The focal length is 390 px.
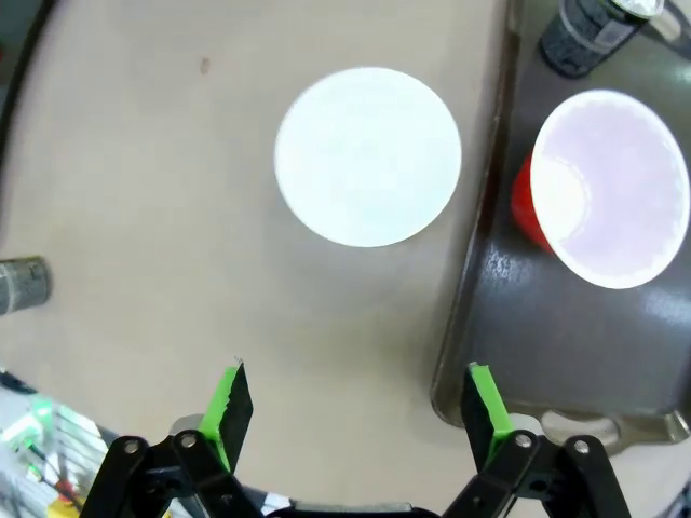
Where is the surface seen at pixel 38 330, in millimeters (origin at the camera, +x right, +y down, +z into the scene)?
(-337, 68, 324)

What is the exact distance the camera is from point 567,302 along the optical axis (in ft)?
0.88

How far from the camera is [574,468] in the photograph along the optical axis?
0.07 meters

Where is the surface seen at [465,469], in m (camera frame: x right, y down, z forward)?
(0.098, 0.172, 0.293)

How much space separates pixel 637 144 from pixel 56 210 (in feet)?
1.55

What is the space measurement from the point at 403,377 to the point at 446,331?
54 mm

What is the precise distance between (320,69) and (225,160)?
0.10 meters

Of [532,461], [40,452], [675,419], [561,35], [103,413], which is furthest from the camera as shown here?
[40,452]

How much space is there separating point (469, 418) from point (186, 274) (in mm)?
253

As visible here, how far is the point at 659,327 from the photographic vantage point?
261 millimetres

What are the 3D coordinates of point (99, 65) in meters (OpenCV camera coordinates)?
(-0.246, -0.198, 0.292)

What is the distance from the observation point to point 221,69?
0.28 metres

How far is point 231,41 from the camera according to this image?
0.915 feet

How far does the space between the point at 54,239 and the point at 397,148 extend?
1.105ft

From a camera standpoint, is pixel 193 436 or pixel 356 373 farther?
pixel 356 373

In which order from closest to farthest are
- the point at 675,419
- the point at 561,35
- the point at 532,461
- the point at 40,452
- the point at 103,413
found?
the point at 532,461
the point at 561,35
the point at 675,419
the point at 103,413
the point at 40,452

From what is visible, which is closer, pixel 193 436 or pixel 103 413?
pixel 193 436

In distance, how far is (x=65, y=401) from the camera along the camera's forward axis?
0.33 meters

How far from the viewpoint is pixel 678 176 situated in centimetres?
15.1

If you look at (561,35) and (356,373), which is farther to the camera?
(356,373)

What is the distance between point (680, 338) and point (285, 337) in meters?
0.35

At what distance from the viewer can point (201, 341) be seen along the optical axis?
0.30m

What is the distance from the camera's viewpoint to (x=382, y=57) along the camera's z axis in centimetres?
26.9
